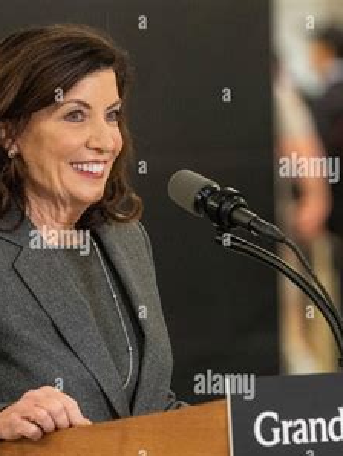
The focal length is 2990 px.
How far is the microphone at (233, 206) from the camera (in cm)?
428.9
